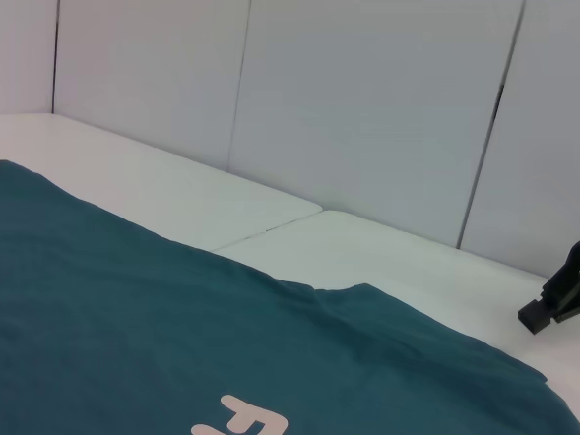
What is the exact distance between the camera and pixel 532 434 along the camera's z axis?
406 mm

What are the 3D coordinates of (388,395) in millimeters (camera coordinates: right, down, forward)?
(69, 125, 423)

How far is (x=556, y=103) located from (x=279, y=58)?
389mm

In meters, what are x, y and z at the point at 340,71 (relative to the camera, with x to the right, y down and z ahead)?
(0.071, -0.207, 0.851)

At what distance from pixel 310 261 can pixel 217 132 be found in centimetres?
39.1

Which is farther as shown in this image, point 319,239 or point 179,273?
point 319,239

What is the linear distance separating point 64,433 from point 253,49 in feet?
2.28

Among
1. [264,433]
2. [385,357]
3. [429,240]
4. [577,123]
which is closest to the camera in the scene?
[264,433]

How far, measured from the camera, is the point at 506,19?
73.5 cm

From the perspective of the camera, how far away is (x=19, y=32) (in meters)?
1.03

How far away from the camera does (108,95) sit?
42.11 inches

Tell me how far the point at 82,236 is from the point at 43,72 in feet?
2.04

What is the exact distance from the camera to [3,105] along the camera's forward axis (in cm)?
104.2

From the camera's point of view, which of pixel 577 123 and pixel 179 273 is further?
pixel 577 123

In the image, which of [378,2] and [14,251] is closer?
[14,251]

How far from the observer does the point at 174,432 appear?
34.8 centimetres

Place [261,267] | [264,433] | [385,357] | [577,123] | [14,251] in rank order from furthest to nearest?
[577,123] > [261,267] > [14,251] > [385,357] > [264,433]

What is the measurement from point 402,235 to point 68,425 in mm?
568

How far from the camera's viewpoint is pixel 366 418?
0.39 metres

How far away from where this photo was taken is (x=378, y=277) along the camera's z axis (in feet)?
2.15

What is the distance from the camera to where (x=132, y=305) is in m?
0.48

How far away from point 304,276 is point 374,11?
402 mm

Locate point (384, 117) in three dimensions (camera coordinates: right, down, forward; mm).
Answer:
(131, -139, 832)
